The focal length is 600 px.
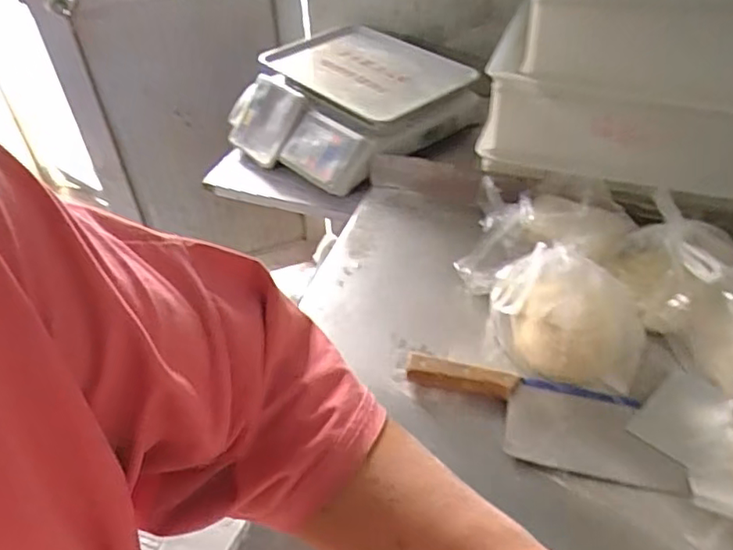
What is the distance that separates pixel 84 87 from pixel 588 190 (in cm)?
106.7

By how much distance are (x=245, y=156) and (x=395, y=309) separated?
446 mm

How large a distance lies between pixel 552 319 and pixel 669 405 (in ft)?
0.48

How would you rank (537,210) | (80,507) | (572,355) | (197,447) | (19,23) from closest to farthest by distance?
(80,507) < (197,447) < (572,355) < (537,210) < (19,23)

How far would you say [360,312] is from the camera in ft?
2.43

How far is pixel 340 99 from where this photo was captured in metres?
0.92

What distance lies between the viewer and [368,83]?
1.00 metres

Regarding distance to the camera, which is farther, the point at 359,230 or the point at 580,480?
the point at 359,230

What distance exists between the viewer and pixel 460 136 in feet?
3.13

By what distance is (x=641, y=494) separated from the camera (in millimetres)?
540

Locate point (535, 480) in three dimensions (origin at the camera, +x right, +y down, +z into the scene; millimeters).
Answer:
(156, 189, 557)

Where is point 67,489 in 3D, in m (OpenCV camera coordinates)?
(-0.113, 0.081, 0.227)

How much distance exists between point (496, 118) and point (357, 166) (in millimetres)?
214

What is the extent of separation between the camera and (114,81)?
1.30 meters

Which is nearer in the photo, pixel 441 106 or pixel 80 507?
pixel 80 507

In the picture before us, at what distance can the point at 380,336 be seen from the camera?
27.79 inches

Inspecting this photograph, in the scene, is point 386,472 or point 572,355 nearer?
point 386,472

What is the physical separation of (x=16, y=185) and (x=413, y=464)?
21.8 centimetres

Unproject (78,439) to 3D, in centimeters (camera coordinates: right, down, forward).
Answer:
(-11.1, 6.3, 23.3)

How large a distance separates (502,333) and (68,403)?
52.4 centimetres

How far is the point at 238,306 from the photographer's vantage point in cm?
32.1

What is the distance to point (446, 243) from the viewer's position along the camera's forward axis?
0.79 meters

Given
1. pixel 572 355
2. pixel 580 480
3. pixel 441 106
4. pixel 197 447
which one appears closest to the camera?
pixel 197 447
